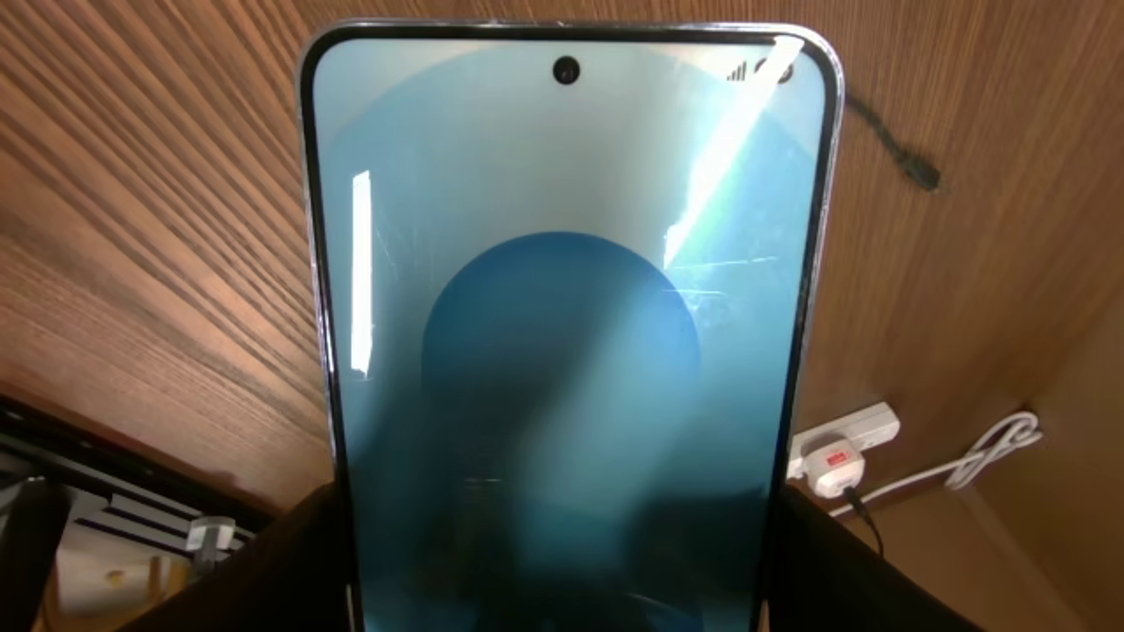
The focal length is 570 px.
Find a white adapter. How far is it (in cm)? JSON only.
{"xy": [833, 462], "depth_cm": 53.0}
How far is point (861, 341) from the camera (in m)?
0.456
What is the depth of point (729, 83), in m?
0.072
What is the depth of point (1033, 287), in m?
0.465
